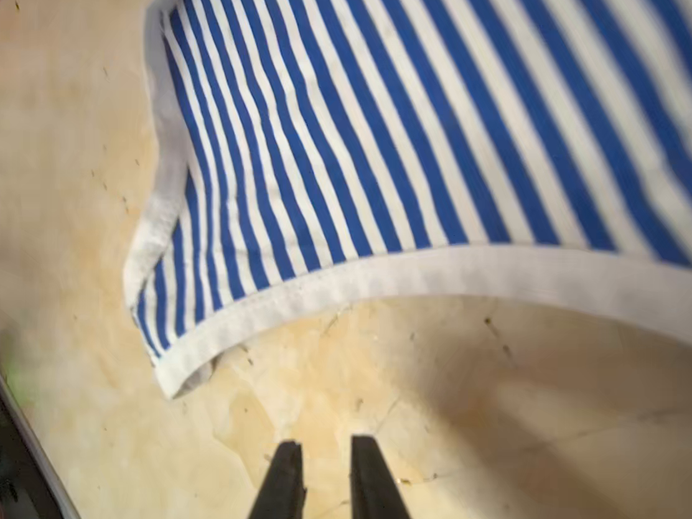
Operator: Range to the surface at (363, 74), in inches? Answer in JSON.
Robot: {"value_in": 4.9}
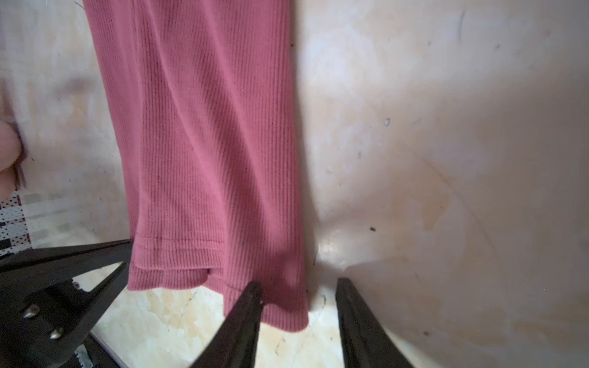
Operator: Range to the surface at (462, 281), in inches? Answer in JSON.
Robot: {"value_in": 2.9}
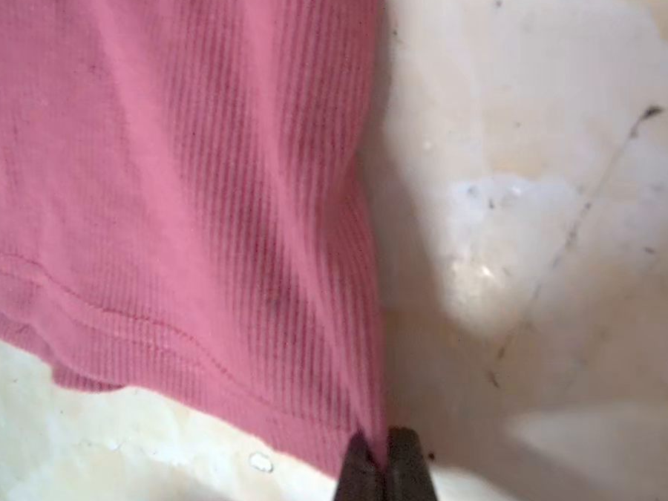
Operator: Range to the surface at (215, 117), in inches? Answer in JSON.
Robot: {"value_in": 4.0}
